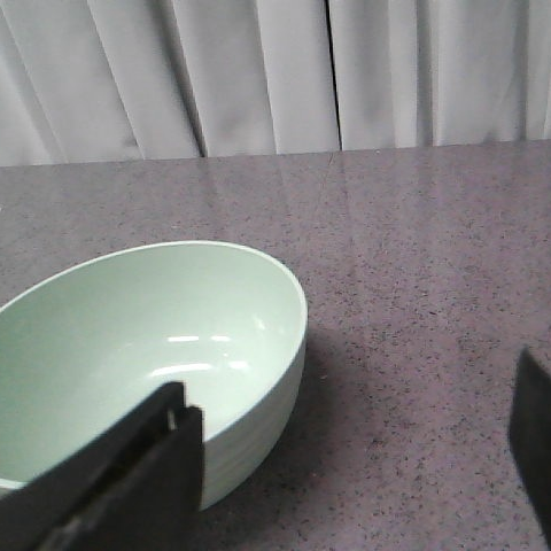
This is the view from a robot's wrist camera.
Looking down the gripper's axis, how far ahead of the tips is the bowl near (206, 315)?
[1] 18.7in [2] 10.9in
2
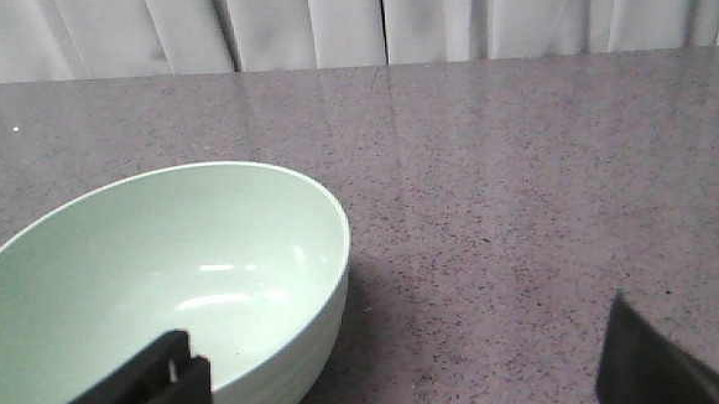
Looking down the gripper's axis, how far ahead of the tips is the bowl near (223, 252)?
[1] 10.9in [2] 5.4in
1
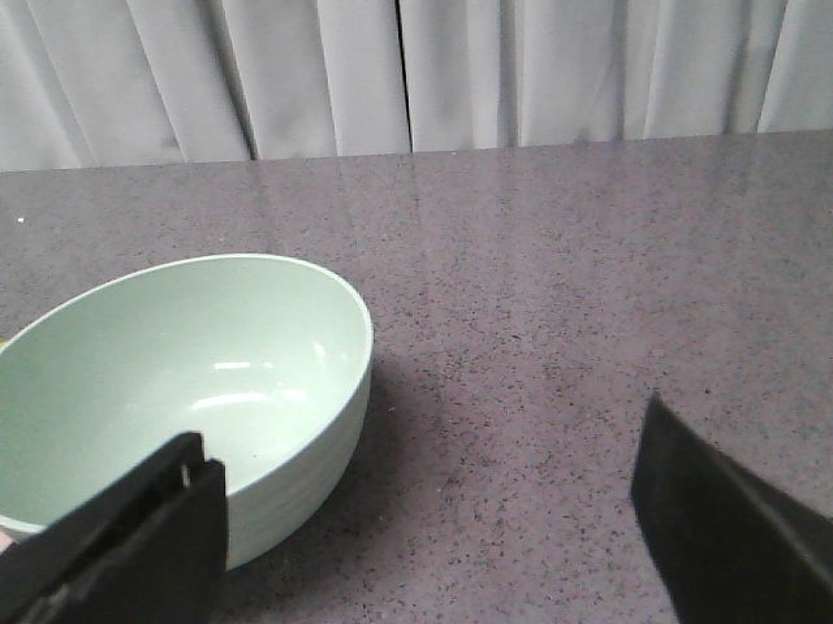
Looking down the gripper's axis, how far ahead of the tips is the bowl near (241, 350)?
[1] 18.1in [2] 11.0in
2
